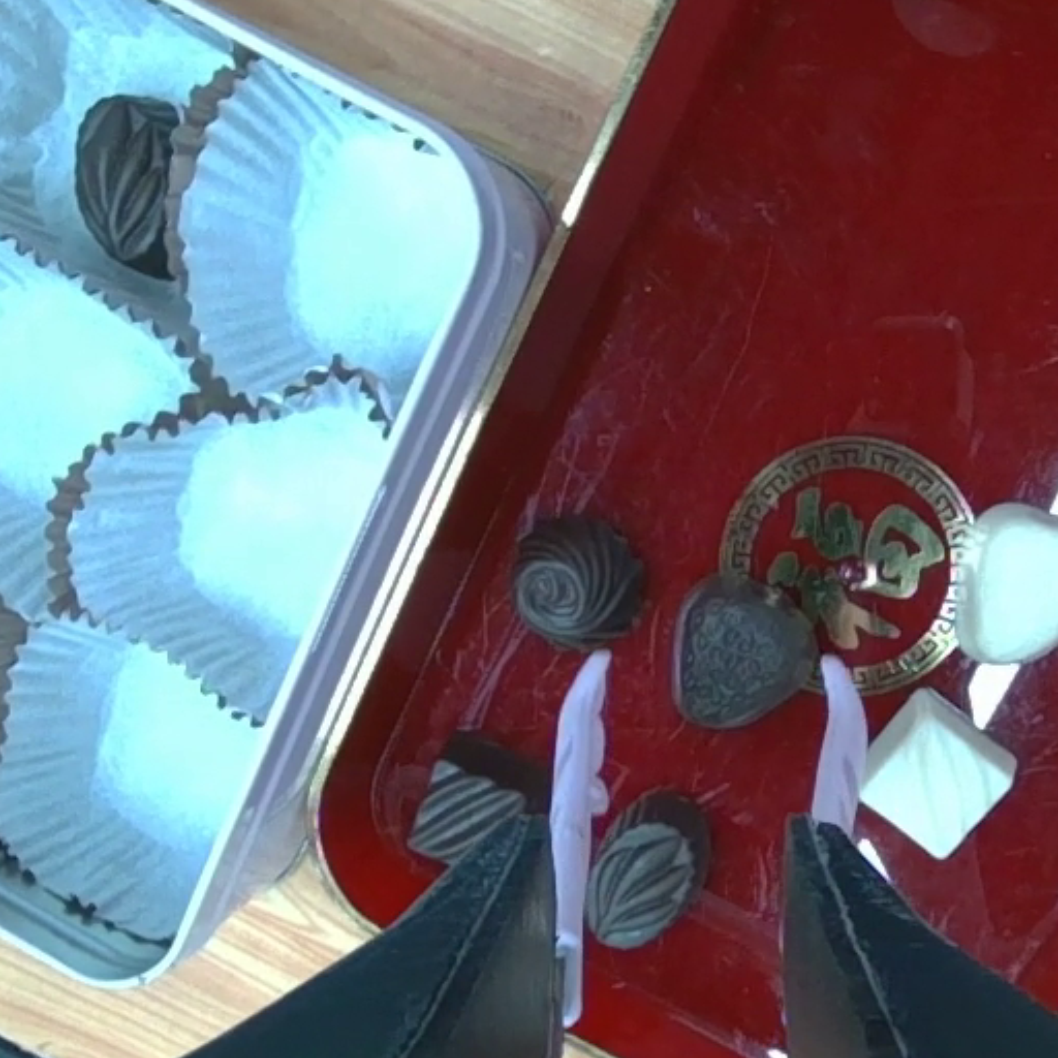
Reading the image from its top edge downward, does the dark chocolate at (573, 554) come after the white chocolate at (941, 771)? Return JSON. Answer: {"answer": "no"}
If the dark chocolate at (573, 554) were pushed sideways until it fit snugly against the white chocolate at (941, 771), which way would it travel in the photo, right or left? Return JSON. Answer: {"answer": "right"}
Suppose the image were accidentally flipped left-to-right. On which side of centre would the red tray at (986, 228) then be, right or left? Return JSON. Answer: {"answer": "left"}
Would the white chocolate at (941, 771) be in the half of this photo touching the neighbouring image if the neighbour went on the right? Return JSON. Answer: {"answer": "yes"}
